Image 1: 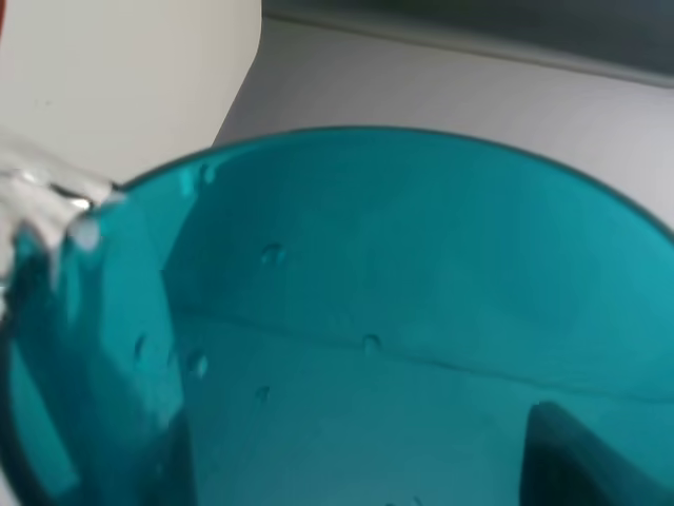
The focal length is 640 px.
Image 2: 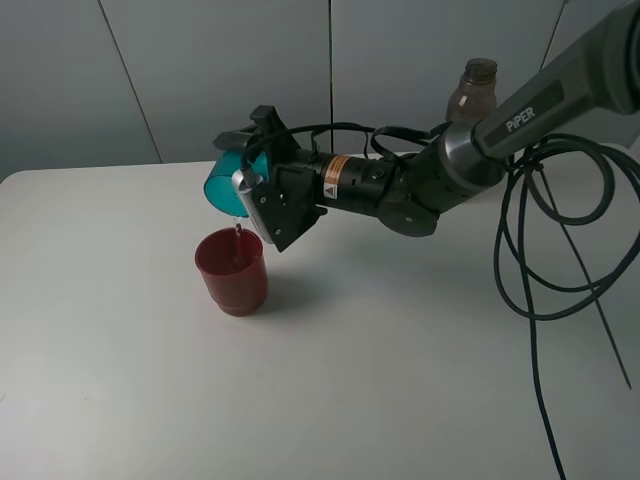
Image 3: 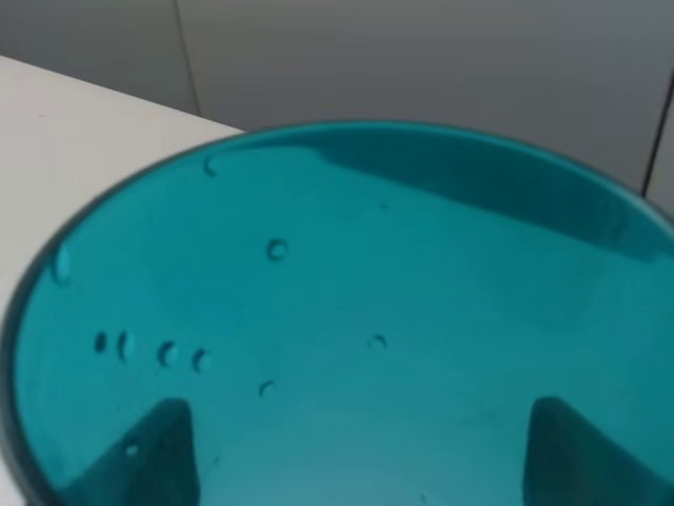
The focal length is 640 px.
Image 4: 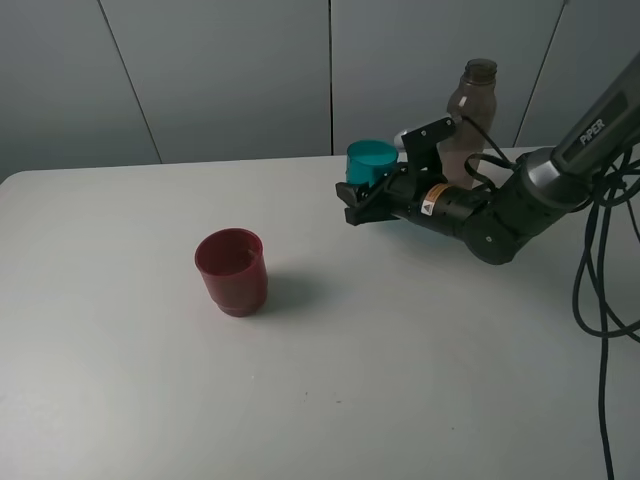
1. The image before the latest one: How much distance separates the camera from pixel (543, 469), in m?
Depth: 0.123 metres.
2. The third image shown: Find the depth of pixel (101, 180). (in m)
The camera is 0.351 metres from pixel (101, 180).
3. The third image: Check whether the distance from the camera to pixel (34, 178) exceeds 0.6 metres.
no
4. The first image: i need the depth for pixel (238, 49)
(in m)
Somewhere near 0.507 metres.
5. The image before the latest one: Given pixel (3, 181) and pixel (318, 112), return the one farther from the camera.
Probably pixel (318, 112).
